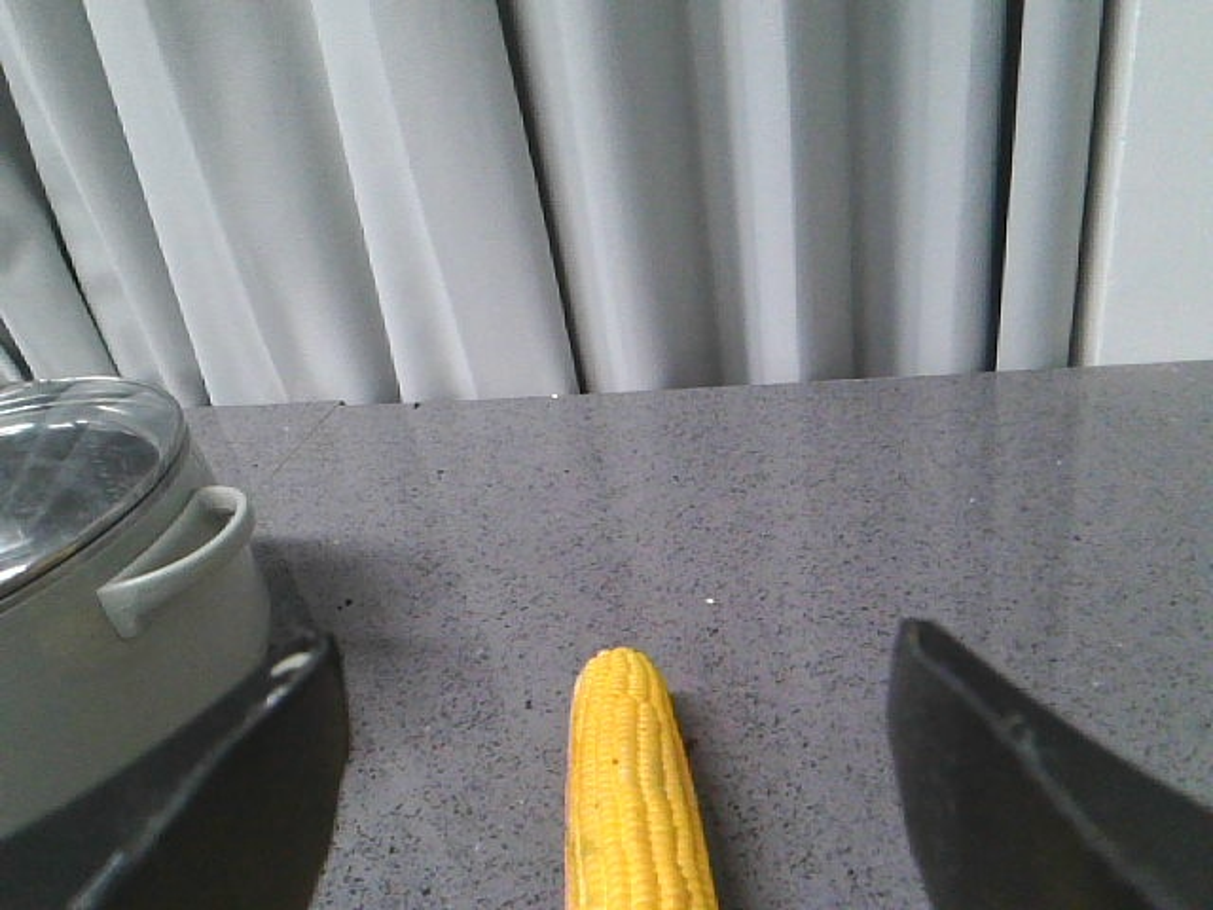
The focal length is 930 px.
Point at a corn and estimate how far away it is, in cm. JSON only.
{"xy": [633, 842], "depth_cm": 30.5}
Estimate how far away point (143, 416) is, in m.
0.467
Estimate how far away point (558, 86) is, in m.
0.632
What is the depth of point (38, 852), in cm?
7.0
